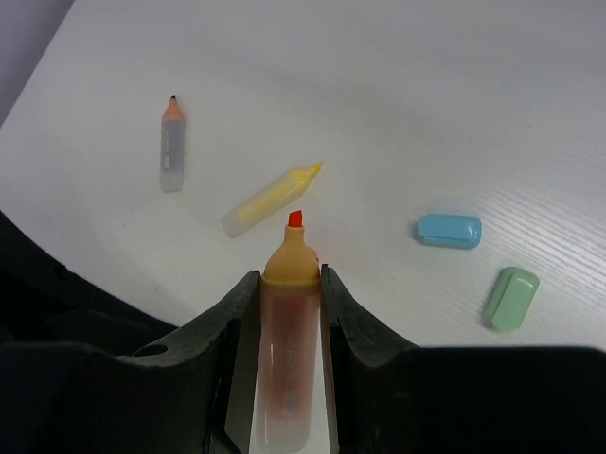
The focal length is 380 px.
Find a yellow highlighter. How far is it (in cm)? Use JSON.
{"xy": [291, 186], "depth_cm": 32.5}
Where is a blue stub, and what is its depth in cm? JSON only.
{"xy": [447, 231], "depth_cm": 27.7}
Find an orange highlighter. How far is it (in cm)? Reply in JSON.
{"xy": [291, 276], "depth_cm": 13.7}
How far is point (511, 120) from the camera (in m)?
0.289
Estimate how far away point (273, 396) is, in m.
0.151
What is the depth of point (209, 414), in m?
0.067
